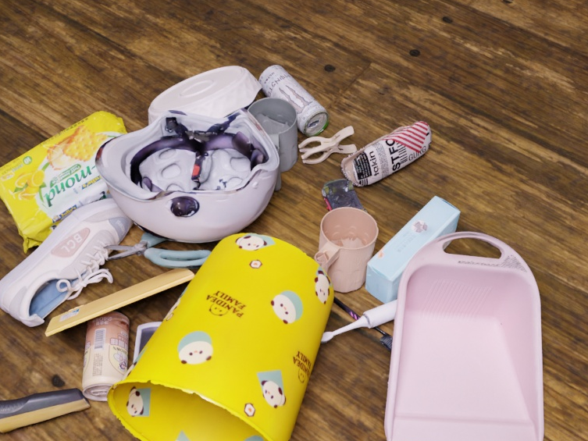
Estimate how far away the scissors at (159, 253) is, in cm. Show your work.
Opposite edges: (111, 246), (206, 260)
True size across the view ~ 14.6 cm
Size in the image = sqrt((206 - 111)**2 + (260 - 246)**2) = 96 px
Focal length ~ 720 px
Distance = focal length * true size / size in the image = 720 * 14.6 / 96 = 109.5 cm
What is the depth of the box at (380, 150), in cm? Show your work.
Opposite edges: (345, 177), (431, 131)
True size across the view ~ 16.5 cm
Size in the image = sqrt((431 - 345)**2 + (177 - 131)**2) = 98 px
Distance = focal length * true size / size in the image = 720 * 16.5 / 98 = 121.2 cm
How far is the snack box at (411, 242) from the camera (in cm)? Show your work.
Opposite edges: (449, 203), (370, 293)
True size across the view ~ 18.4 cm
Size in the image = sqrt((449 - 370)**2 + (293 - 203)**2) = 120 px
Distance = focal length * true size / size in the image = 720 * 18.4 / 120 = 110.4 cm
